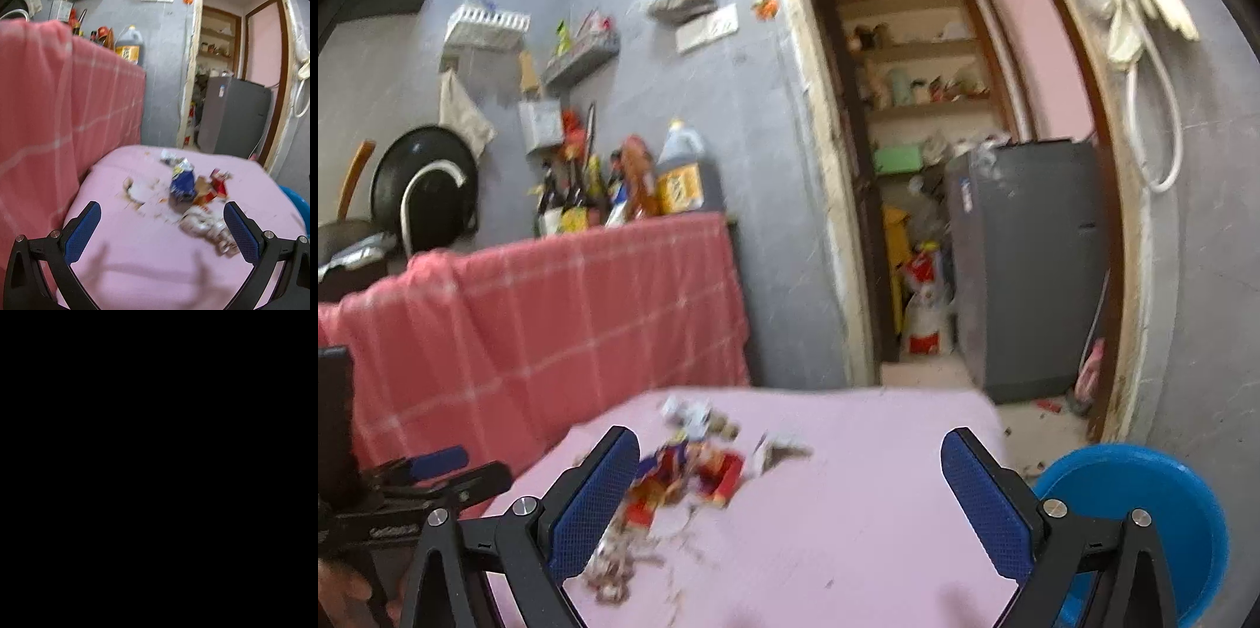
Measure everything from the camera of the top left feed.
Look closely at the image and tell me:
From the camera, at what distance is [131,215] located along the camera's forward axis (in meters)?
0.192

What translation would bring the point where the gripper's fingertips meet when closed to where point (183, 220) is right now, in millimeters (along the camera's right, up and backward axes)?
(33, -48, -52)

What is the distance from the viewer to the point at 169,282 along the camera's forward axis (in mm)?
111

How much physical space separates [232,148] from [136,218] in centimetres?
125.4

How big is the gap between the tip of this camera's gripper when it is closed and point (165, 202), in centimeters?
9.8

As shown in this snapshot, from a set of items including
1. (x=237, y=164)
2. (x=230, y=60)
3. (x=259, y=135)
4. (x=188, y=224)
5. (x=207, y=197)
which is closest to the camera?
(x=188, y=224)

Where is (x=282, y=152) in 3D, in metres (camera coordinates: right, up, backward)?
(0.925, 0.030, -0.765)

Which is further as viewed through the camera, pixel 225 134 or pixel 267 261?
pixel 225 134

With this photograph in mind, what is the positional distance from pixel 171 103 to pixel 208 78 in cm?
101.9

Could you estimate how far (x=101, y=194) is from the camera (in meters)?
0.220

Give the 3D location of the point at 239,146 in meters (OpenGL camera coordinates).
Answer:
(0.770, 0.086, -1.183)

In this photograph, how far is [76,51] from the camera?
4.64 inches

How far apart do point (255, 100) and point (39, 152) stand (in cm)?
139.0

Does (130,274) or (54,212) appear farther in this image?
(54,212)

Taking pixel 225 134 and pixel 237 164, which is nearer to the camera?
pixel 237 164

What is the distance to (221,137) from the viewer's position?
116.0 cm

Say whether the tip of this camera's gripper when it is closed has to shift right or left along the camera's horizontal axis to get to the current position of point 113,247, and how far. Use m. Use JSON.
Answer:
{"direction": "left", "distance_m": 0.055}

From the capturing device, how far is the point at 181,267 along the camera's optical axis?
0.129m

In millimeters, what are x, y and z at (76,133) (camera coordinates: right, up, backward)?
(-120, 34, -200)

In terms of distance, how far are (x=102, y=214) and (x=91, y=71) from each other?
0.209 m

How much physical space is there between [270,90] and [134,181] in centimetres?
141.8

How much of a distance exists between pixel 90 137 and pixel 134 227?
17.8cm

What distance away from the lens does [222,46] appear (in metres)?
1.495

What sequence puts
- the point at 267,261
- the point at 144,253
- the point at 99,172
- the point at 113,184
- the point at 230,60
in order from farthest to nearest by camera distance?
the point at 230,60 → the point at 99,172 → the point at 113,184 → the point at 144,253 → the point at 267,261

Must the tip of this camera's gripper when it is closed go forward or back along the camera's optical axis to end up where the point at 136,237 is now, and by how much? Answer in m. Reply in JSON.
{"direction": "forward", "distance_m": 0.032}

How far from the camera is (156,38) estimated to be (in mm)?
568

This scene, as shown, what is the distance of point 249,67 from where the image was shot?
1.302m
